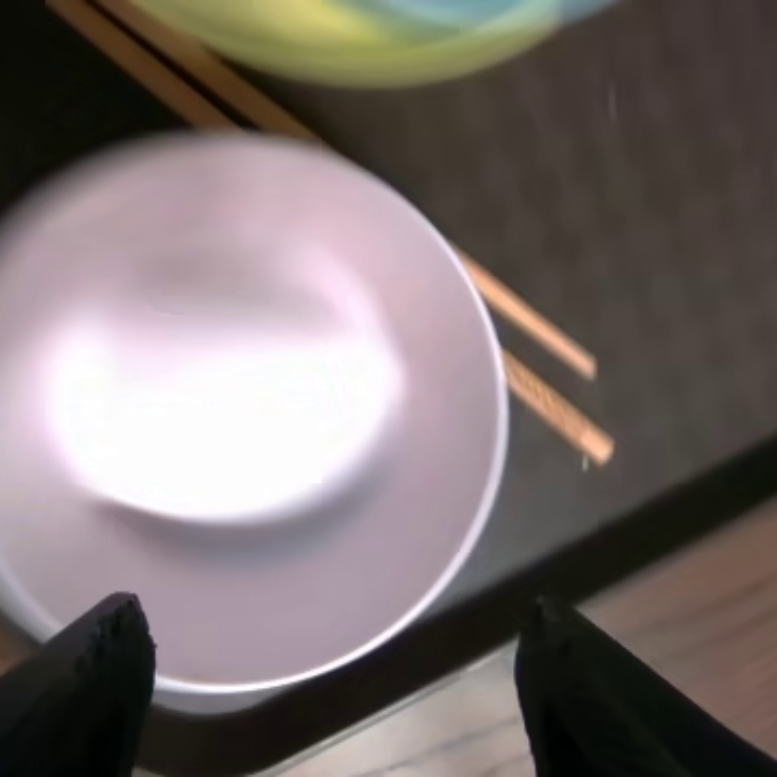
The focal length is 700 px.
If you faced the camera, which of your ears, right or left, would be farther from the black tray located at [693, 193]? Right.
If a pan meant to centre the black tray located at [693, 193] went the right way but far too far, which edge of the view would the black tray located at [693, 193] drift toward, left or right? Left.
